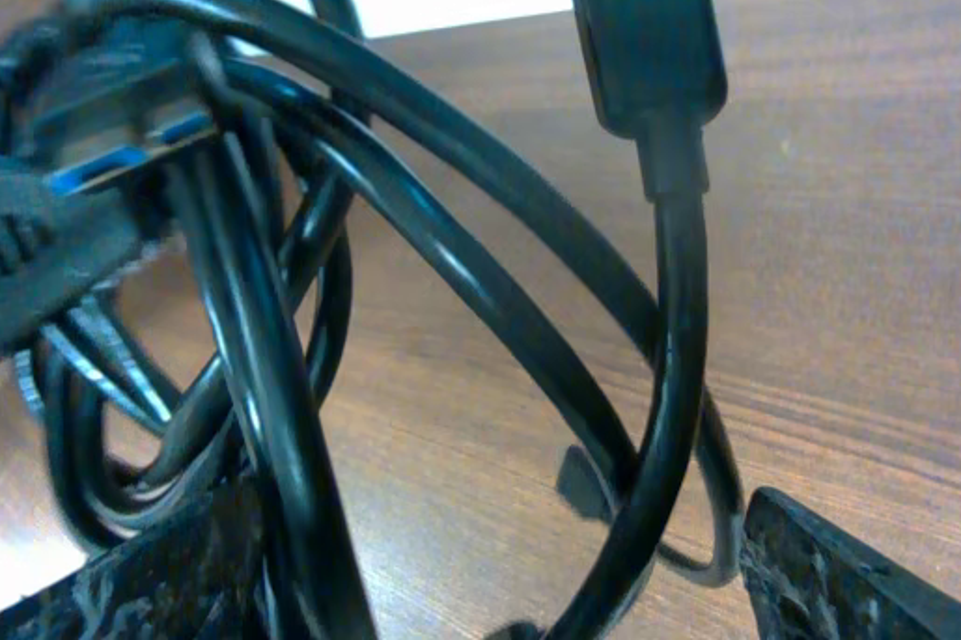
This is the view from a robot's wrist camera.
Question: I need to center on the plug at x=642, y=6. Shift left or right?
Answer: right

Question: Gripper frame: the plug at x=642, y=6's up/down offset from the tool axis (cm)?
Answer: up: 7.4

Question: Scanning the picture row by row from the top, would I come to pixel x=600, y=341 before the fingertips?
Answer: yes

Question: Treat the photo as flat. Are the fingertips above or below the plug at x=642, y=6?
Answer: below

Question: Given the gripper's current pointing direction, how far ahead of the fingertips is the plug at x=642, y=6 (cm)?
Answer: 3.1

